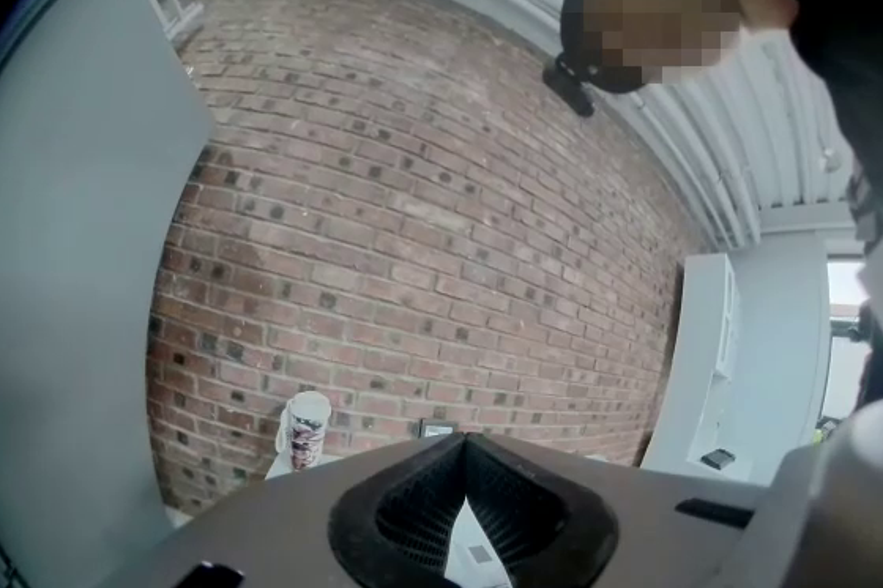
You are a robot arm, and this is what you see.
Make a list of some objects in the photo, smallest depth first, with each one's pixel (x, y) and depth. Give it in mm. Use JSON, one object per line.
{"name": "white paper cup", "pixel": [300, 434], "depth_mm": 406}
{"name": "small black framed device", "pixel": [428, 427], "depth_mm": 613}

